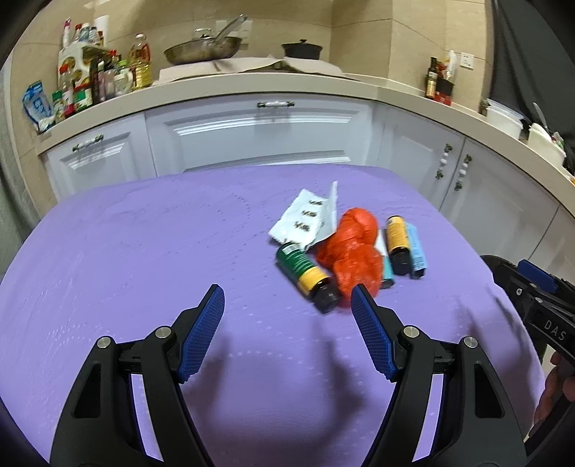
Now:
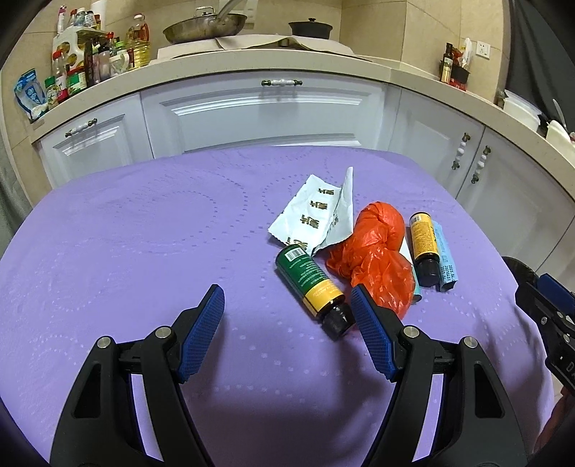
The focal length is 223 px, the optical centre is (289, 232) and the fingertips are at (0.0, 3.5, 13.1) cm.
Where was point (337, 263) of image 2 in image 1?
[324, 256]
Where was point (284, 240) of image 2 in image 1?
[281, 241]
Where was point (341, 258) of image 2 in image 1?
[327, 252]
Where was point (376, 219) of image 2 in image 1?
[353, 220]
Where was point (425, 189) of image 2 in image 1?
[404, 197]
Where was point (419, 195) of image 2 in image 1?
[398, 203]
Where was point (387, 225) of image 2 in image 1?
[362, 225]
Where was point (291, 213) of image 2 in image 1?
[287, 220]
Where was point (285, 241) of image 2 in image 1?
[283, 242]
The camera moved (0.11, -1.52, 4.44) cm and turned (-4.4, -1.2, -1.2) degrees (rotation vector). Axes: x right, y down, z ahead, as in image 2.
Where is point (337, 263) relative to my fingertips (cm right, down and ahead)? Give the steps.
Same point in image 1: (324, 256)
Lens distortion: small
Corrected for the turn = (324, 256) rotated by (4.4, 1.2, 1.2) degrees = (328, 240)
Shift in y = 240 − 263 = -23 px
Pixels from centre = 240 − 232 = 8 px
Depth = (focal length × move down − pixels from centre × move ahead) / shift = (223 × (-1.52) − 8 × 4.44) / (-23) = (-338.96 − 35.52) / (-23) = -374.48 / (-23) = 16.3 cm
Right of the camera = (x − centre x) × depth / focal length = (337 − 289) × 16.3 / 223 = 3.5 cm
Down from the camera = (y − centre y) × depth / focal length = (263 − 232) × 16.3 / 223 = 2.3 cm
Offset = (right, down, depth) − fingertips = (3.5, 2.3, 16.3) − (0.0, 3.5, 13.1) = (3.5, -1.2, 3.2) cm
Between the fingers? no
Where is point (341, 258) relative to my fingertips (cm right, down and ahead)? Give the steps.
Same point in image 1: (327, 252)
Lens distortion: small
Corrected for the turn = (327, 252) rotated by (4.4, 1.2, 1.2) degrees = (331, 236)
Shift in y = 236 − 258 = -22 px
Pixels from centre = 236 − 232 = 4 px
Depth = (focal length × move down − pixels from centre × move ahead) / shift = (223 × (-1.52) − 4 × 4.44) / (-22) = (-338.96 − 17.76) / (-22) = -356.72 / (-22) = 16.2 cm
Right of the camera = (x − centre x) × depth / focal length = (341 − 289) × 16.2 / 223 = 3.8 cm
Down from the camera = (y − centre y) × depth / focal length = (258 − 232) × 16.2 / 223 = 1.9 cm
Offset = (right, down, depth) − fingertips = (3.8, 1.9, 16.2) − (0.0, 3.5, 13.1) = (3.8, -1.6, 3.1) cm
Between the fingers? no
